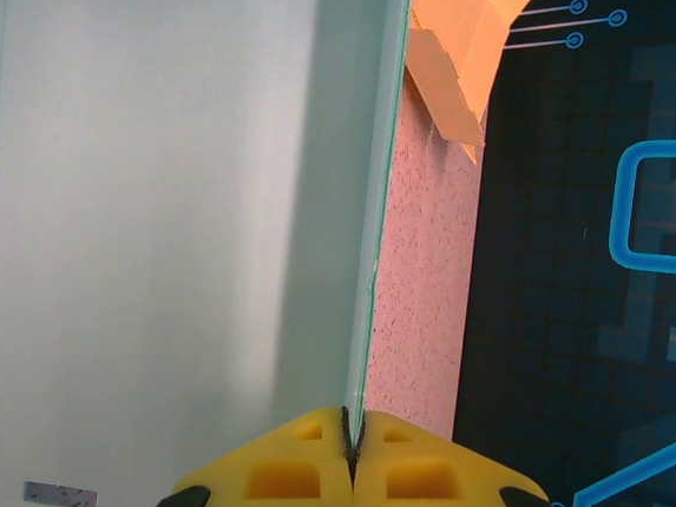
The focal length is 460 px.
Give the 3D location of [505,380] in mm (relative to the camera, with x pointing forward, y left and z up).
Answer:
(534, -197, -149)

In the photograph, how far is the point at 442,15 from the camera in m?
0.366

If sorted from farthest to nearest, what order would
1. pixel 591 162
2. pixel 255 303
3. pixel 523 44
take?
pixel 523 44 → pixel 591 162 → pixel 255 303

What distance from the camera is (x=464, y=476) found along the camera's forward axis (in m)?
0.064

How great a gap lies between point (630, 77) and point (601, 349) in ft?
0.946

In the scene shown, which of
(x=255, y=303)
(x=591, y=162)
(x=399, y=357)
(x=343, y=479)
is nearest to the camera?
(x=343, y=479)

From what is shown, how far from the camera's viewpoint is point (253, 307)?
14.7 centimetres

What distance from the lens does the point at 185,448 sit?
15.1 centimetres

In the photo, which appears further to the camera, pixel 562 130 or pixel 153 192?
pixel 562 130

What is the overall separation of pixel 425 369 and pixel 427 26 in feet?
0.975

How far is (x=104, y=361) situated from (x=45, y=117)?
3.22 inches

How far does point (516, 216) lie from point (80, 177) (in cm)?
47.7

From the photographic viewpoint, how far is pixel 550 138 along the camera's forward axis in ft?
1.682

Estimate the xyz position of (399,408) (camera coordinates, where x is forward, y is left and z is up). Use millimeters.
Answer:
(392, -53, -133)

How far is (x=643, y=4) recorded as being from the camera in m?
0.471

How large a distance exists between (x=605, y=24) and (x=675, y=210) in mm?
211

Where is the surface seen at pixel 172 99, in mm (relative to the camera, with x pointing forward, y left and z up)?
(147, 52, 49)

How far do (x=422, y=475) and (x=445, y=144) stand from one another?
1.282 ft

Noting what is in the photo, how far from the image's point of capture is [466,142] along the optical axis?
13.34 inches

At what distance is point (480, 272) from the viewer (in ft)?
1.800

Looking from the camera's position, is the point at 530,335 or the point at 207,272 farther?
the point at 530,335

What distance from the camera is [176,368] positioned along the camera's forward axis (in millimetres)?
152

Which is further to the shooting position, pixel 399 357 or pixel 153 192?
pixel 399 357
